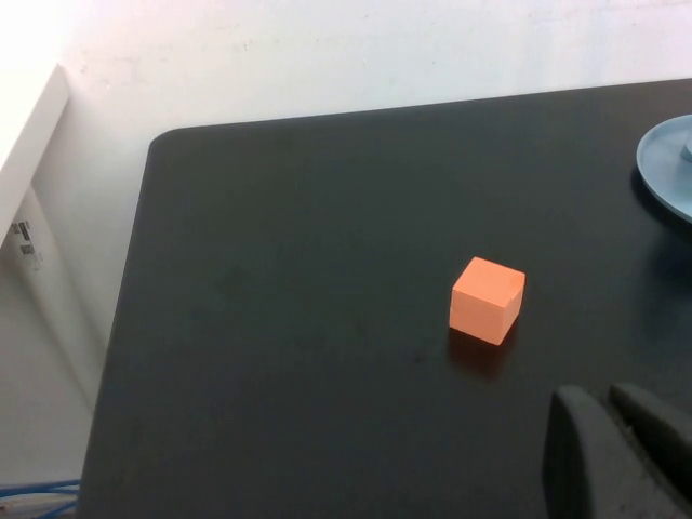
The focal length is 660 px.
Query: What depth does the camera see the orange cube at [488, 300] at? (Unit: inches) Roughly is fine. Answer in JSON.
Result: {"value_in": 16}
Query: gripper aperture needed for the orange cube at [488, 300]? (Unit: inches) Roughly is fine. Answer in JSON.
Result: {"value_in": 2}
